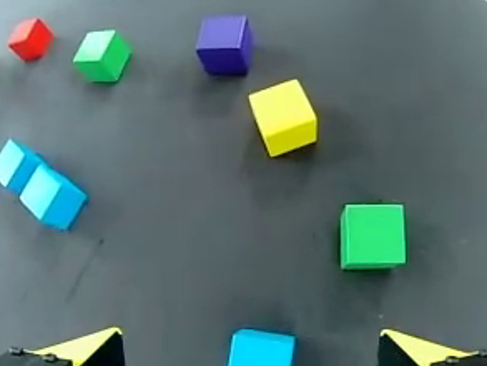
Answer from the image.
Which way does the green cube @ (371, 228) travel if it's shoved outward, away from the photo's middle, left or right?
right
Taking x as the pixel column, increasing rightward, which object would argmax over x return: the green cube @ (371, 228) or the purple cube @ (223, 45)?
the green cube
